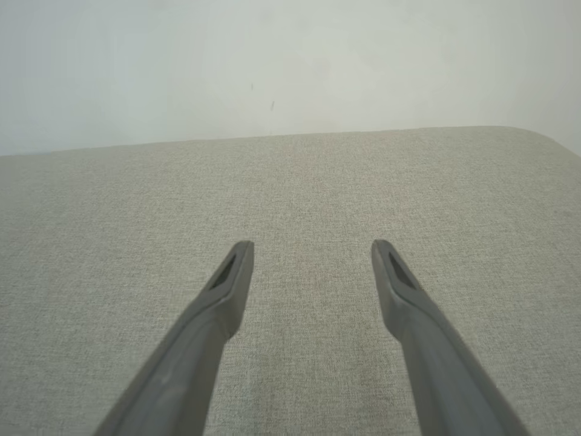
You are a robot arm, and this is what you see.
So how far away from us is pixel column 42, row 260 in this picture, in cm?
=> I'd estimate 24.7 centimeters.
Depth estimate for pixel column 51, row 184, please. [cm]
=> 34.4 centimeters from the camera.
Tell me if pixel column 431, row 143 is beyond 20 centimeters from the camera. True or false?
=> True.
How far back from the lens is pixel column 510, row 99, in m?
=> Pixel column 510, row 99 sits about 0.506 meters away.
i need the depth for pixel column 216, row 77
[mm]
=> It's about 529 millimeters away.
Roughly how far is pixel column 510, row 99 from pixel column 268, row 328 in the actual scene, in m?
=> Close to 0.606 meters.
